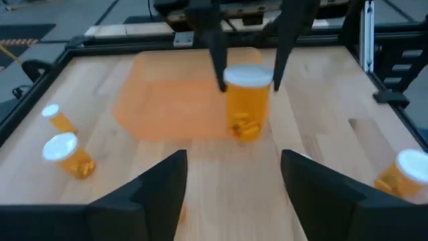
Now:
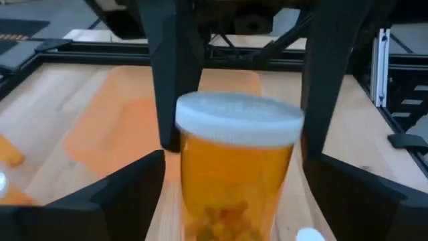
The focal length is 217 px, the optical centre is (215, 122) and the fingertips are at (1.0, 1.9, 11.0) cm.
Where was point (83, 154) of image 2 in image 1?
[125, 121]
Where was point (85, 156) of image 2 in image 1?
[126, 122]
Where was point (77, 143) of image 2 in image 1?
[120, 112]
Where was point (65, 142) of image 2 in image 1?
[112, 111]
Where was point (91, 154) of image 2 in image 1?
[132, 120]
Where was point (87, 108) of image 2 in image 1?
[122, 87]
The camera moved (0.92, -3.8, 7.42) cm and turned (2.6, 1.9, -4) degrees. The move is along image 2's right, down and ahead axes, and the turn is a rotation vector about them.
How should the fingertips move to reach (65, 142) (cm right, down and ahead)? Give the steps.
Same point in image 1: (112, 111)
Lens distortion: small
Without the rotation = (112, 111) rotated by (-2.6, -1.9, 4) degrees = (104, 113)
Disparity in x = 104 − 65 = 39 px
Pixels from centre = 104 − 215 = -111 px
Depth = (focal length × move right − pixels from centre × move ahead) / disparity = (217 × 0.92 − (-111) × 7.42) / 39 = (199.64 − (-823.62)) / 39 = 1023.26 / 39 = 26.2 cm
Right of the camera ≈ -18.3 cm
Down from the camera ≈ 2.4 cm
From the fingertips = (right, down, depth) − fingertips = (-18.3, 2.4, 26.2) − (1.0, 1.9, 11.0) = (-19.3, 0.5, 15.2) cm
Would closing now pinch that exact spot? no
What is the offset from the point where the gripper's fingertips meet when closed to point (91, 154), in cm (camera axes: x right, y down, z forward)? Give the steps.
Same point in image 1: (132, 120)
Lens distortion: small
Without the rotation = (132, 120) rotated by (-2.6, -1.9, 4) degrees = (124, 124)
Disparity in x = 124 − 91 = 33 px
Pixels from centre = 124 − 215 = -91 px
Depth = (focal length × move right − pixels from centre × move ahead) / disparity = (217 × 0.92 − (-91) × 7.42) / 33 = (199.64 − (-675.22)) / 33 = 874.86 / 33 = 26.5 cm
Right of the camera ≈ -15.3 cm
Down from the camera ≈ 4.0 cm
From the fingertips = (right, down, depth) − fingertips = (-15.3, 4.0, 26.5) − (1.0, 1.9, 11.0) = (-16.3, 2.1, 15.5) cm
Would closing now pinch that exact spot? no
